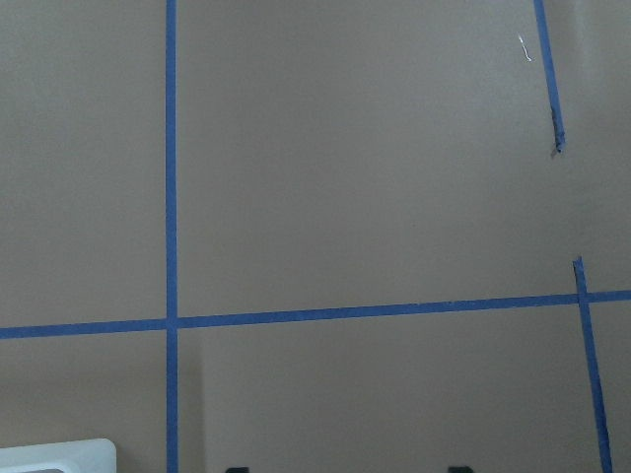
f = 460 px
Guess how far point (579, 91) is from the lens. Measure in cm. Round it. That's 49 centimeters.
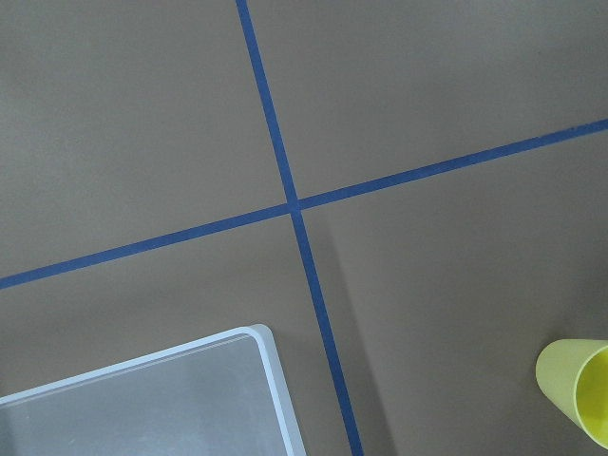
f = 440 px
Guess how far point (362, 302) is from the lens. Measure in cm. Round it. That's 40 centimeters.
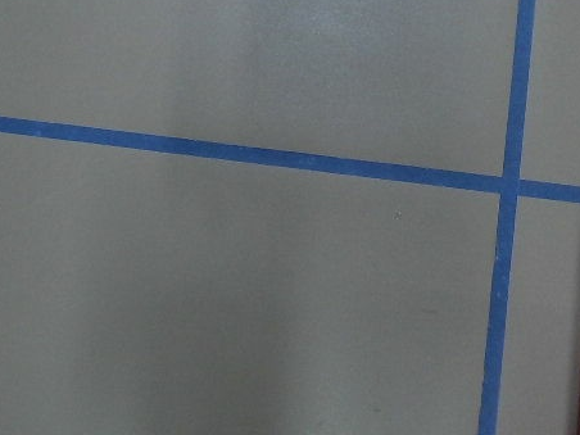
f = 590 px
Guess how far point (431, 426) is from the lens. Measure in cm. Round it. That's 35 centimeters.
